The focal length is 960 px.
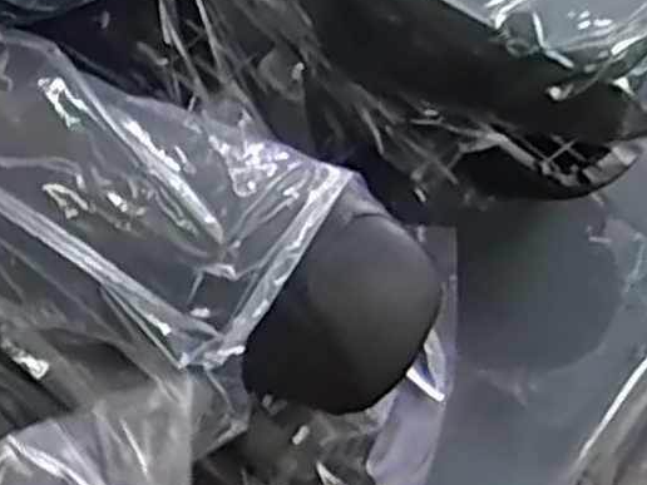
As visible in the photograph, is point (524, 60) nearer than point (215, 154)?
No

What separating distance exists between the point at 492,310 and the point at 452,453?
146mm

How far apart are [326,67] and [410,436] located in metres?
0.313

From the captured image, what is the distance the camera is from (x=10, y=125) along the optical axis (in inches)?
22.62

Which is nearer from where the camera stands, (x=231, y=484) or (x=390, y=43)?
(x=231, y=484)

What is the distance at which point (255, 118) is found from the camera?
27.24 inches

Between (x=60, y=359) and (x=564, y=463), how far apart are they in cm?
54.8

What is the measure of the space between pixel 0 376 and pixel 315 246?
8.37 inches

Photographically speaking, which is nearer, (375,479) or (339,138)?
(375,479)

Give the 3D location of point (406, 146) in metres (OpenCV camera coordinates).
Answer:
(0.065, -0.076, 0.761)

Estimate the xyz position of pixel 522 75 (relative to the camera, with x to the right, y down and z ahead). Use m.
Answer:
(0.135, -0.115, 0.669)

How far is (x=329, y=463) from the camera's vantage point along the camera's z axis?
58.1cm

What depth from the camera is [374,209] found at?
21.24 inches

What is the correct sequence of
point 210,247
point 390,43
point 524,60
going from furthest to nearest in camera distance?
1. point 390,43
2. point 524,60
3. point 210,247

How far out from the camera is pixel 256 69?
73.3 cm

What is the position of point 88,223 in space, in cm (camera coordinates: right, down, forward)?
(-12.9, -1.0, 51.8)

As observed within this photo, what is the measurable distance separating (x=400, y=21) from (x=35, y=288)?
343 mm

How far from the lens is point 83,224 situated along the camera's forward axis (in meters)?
0.517

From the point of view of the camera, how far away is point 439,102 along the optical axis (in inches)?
29.00

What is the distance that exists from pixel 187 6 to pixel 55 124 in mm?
214

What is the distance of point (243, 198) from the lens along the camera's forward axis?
1.699 feet

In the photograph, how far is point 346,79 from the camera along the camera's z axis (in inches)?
30.52

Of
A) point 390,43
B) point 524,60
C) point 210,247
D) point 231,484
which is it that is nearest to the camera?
point 210,247
